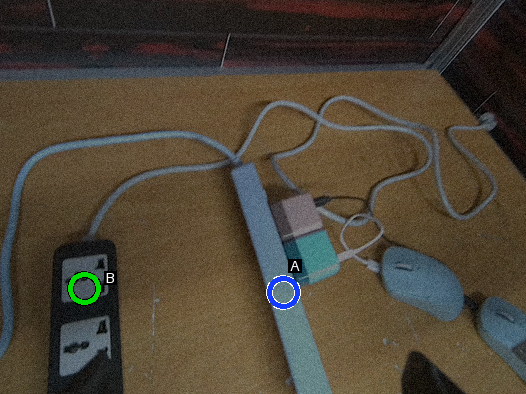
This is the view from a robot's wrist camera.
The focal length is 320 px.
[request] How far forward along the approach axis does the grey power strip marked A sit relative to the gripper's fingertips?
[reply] 154mm
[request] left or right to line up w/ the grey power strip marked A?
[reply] right
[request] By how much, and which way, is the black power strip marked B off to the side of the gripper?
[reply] left: 133mm
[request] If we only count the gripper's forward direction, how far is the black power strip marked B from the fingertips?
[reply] 132mm
